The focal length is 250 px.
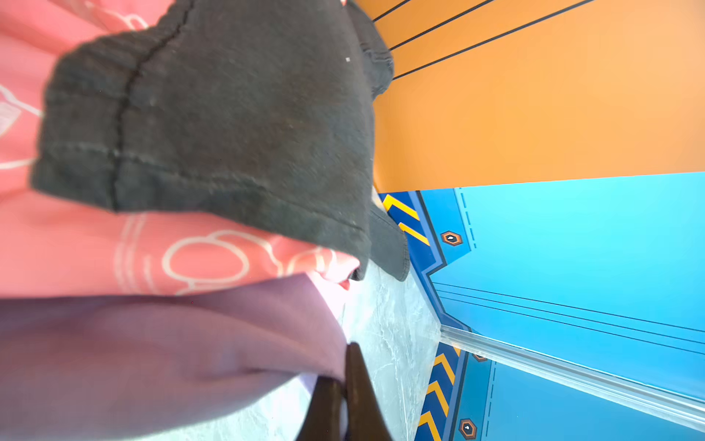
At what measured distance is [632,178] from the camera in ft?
1.011

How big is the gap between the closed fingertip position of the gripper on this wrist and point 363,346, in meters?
0.431

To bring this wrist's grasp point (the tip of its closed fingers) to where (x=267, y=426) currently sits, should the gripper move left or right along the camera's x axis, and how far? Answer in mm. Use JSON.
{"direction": "left", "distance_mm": 101}

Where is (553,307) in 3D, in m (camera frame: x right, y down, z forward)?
(0.455, 0.185, 0.537)

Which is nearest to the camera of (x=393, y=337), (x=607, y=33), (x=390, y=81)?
(x=607, y=33)

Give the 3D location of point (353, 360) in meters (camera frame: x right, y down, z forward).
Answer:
(0.003, 0.044, 0.081)

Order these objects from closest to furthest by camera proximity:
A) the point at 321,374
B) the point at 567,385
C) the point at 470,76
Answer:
the point at 321,374 < the point at 470,76 < the point at 567,385

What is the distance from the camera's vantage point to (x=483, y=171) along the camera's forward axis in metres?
0.397

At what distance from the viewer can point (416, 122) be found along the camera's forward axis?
39.4 cm

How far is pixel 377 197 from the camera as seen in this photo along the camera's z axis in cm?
53.6

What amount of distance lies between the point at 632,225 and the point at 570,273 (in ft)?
0.459

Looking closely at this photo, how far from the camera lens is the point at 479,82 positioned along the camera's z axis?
315 mm

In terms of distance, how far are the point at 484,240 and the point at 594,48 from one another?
328mm

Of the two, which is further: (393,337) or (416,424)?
(416,424)

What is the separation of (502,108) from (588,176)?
5.67 inches

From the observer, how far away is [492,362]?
752 mm

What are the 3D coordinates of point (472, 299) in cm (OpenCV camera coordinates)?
(34.6, 21.0, 67.0)

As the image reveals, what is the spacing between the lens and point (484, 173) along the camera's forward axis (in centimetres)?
39.9

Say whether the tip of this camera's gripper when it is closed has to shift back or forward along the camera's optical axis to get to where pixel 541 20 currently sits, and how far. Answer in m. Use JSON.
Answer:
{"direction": "forward", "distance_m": 0.158}

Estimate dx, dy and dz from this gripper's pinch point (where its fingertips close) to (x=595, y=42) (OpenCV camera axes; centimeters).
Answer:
(24.9, -21.2, 15.0)

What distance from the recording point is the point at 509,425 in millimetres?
647

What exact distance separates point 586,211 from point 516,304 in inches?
12.44

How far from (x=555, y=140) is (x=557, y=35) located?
11.8 cm

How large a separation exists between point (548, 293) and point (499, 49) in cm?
47.6

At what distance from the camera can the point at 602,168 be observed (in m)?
0.316

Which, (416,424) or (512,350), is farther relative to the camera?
(512,350)
